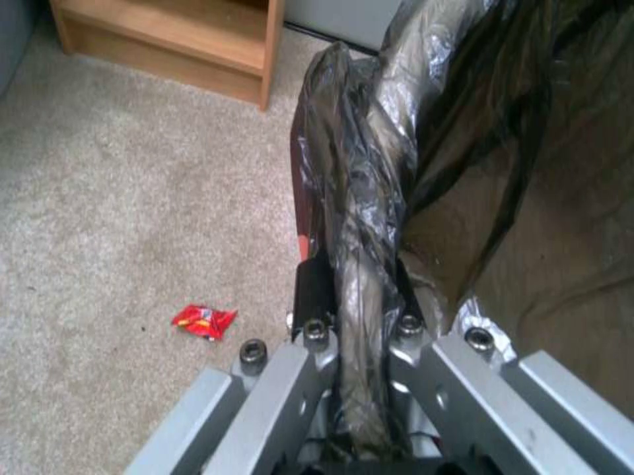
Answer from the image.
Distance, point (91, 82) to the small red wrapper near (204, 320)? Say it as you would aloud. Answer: Four hundred fifty-six millimetres.
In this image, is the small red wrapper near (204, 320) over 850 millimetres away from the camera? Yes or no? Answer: No.
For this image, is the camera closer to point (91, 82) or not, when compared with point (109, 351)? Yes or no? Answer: No.
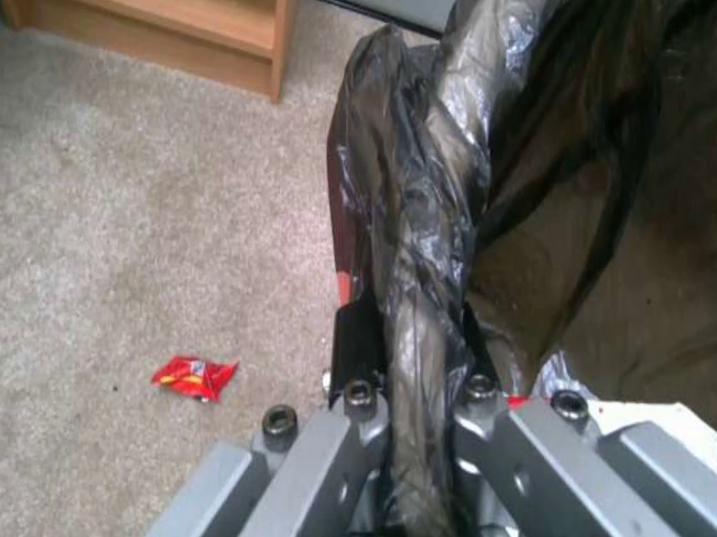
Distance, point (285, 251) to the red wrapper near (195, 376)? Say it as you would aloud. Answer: One hundred seventy-two millimetres.
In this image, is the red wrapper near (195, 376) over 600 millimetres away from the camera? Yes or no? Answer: No.
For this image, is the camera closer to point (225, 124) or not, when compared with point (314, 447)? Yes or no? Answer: No.
